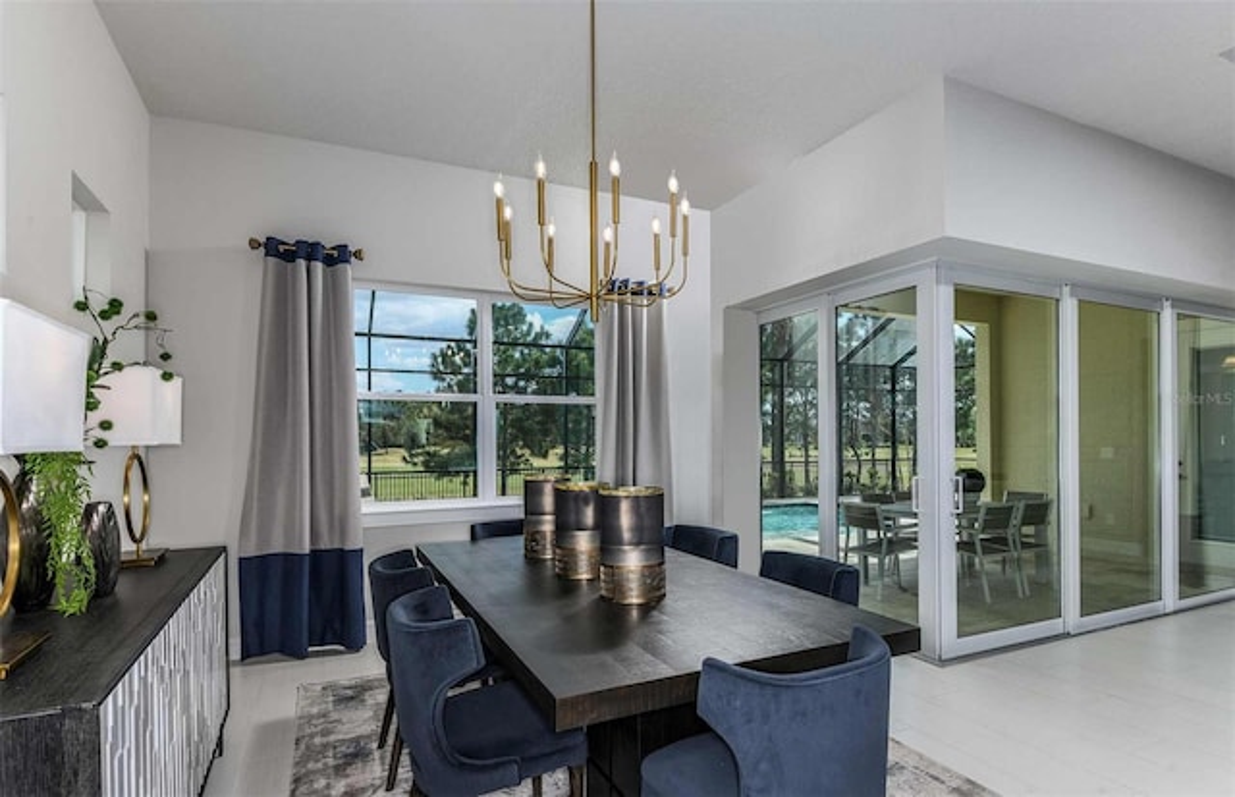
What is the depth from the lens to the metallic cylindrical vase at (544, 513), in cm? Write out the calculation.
Opposite edges: (543, 475), (534, 560)
Physical span across the line of sight: about 37.6 cm
Span in pixels = sqrt((543 - 534)^2 + (560 - 475)^2) = 85 px
Focal length: about 670 px
Depth = focal length * physical span / span in pixels = 670 * 37.6 / 85 = 296.4 cm
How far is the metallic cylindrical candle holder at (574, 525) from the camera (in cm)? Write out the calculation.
Opposite edges: (577, 483), (576, 580)
Physical span across the line of sight: about 36.8 cm
Span in pixels = sqrt((577 - 576)^2 + (580 - 483)^2) = 97 px
Depth = focal length * physical span / span in pixels = 670 * 36.8 / 97 = 254.2 cm
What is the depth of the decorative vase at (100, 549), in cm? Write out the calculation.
Opposite edges: (98, 500), (109, 596)
Physical span across the line of sight: about 28.4 cm
Span in pixels = sqrt((109 - 98)^2 + (596 - 500)^2) = 97 px
Depth = focal length * physical span / span in pixels = 670 * 28.4 / 97 = 196.2 cm
